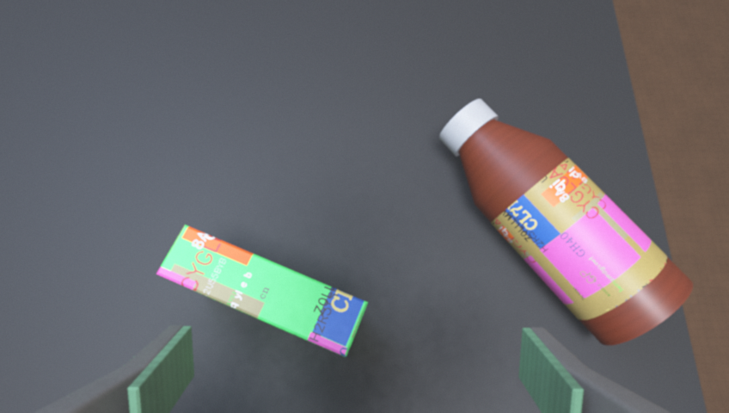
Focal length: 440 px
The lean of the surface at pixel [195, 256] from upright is 90 deg.
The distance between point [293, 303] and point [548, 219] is 12 cm.
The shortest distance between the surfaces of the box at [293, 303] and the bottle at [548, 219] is 8 cm.
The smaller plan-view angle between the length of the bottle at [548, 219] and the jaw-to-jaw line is 51 deg.
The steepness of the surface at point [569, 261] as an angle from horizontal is 50 deg.
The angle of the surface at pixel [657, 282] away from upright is 89 deg.
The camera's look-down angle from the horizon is 71 deg.
